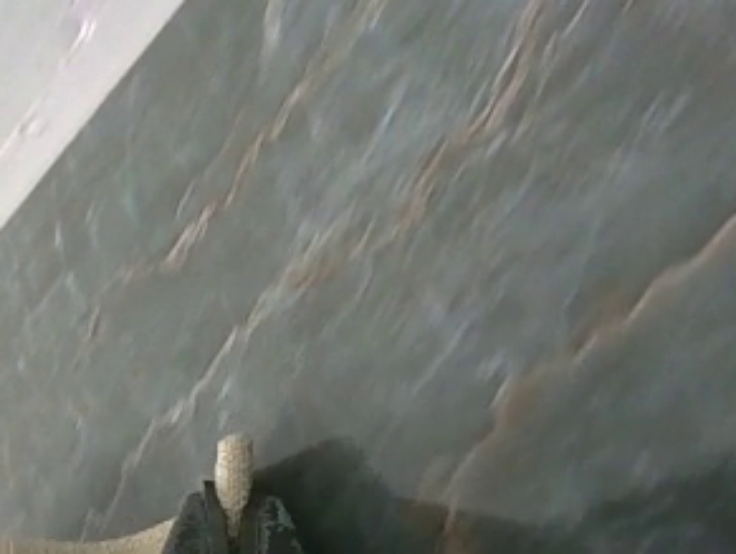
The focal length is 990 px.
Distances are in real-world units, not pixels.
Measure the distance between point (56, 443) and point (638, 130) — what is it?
142mm

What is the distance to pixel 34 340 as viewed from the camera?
0.22m

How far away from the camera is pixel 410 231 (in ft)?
0.45

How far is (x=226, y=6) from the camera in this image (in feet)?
0.58

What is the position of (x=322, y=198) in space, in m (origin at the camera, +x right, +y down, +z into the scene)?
(-0.007, -0.012, 0.152)

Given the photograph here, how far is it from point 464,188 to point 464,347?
0.068ft

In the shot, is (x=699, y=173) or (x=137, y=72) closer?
(x=699, y=173)

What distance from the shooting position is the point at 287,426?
152mm

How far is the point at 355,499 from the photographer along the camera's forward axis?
139 mm

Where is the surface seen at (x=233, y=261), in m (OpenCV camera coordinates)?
(-0.023, -0.002, 0.166)

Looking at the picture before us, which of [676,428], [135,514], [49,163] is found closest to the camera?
[676,428]

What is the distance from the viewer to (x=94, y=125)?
0.676 ft

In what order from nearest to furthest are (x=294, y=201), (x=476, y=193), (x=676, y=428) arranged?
(x=676, y=428), (x=476, y=193), (x=294, y=201)

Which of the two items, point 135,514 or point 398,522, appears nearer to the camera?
point 398,522

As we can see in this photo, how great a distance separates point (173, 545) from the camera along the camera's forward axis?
118 mm

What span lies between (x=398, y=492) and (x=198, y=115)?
0.08m

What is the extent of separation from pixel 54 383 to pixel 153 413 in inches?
1.61

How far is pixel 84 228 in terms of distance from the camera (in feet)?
0.68

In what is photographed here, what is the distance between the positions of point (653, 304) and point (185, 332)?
0.09m

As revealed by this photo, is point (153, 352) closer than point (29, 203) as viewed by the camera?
Yes

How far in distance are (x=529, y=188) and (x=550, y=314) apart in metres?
0.02

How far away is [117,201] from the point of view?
19.7 centimetres

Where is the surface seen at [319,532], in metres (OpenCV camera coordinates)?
(-0.007, 0.038, 0.144)
